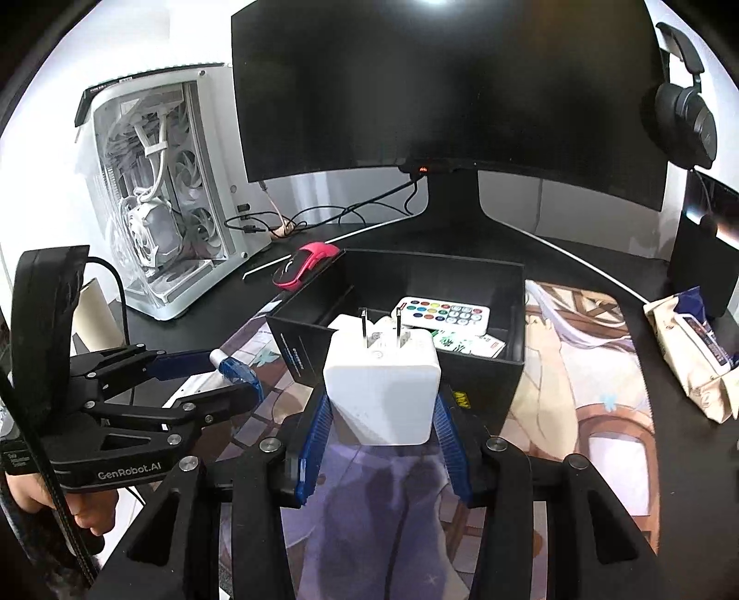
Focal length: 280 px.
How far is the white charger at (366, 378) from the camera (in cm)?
10.6
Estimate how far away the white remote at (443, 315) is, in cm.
24.9
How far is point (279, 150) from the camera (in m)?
0.35
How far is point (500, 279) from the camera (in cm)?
22.4
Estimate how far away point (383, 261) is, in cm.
26.2
